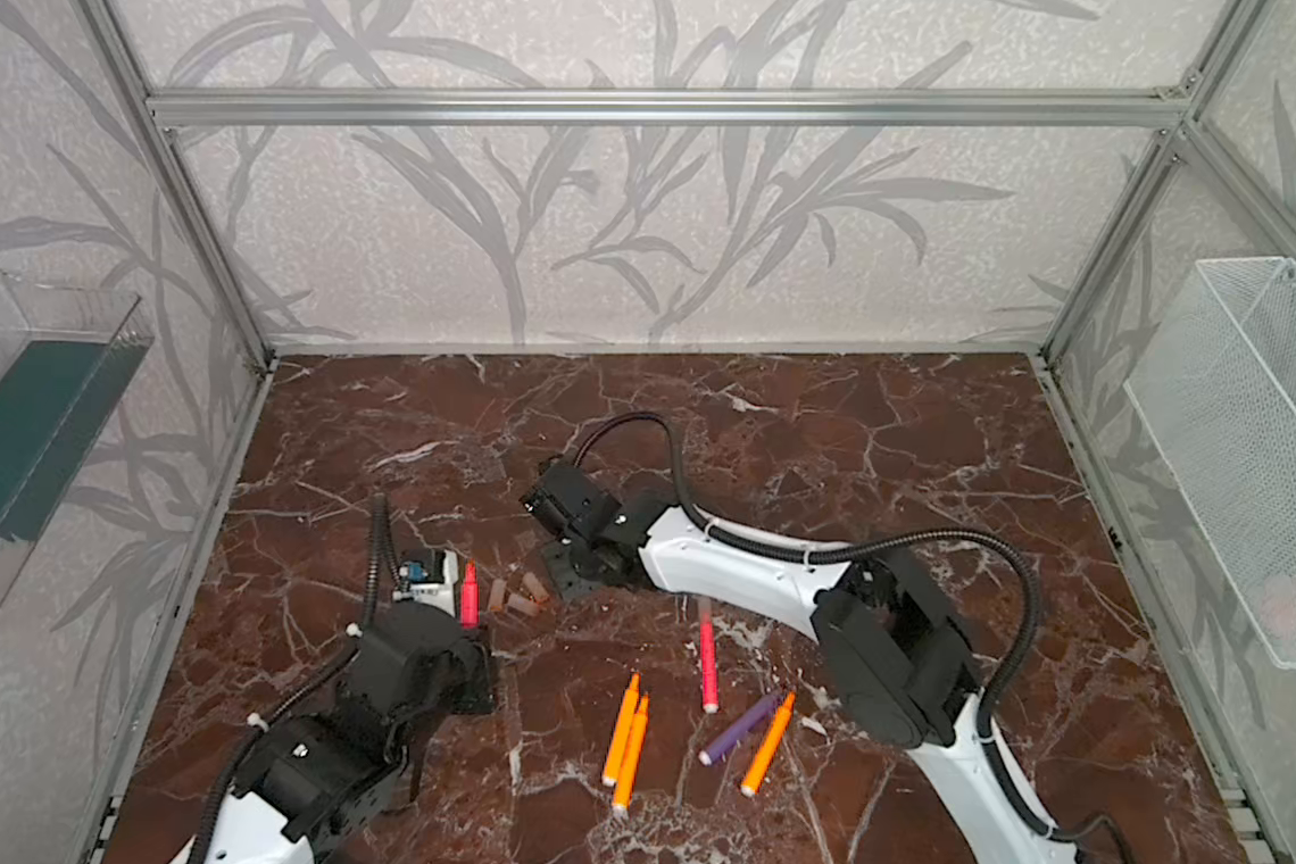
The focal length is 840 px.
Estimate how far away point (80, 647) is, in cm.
88.7
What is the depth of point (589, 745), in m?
0.874
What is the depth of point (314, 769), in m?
0.551
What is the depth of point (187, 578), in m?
1.053
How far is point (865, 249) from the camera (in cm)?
115.9
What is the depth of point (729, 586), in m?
0.654
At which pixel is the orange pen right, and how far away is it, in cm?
(759, 765), 85.1 cm
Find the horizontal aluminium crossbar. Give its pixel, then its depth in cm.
(167, 108), 95.5 cm
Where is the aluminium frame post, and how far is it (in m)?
(132, 74), 0.915 m
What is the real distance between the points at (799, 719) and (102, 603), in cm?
76.9
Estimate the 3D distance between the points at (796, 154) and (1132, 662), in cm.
70.7
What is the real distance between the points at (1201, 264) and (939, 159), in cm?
34.3
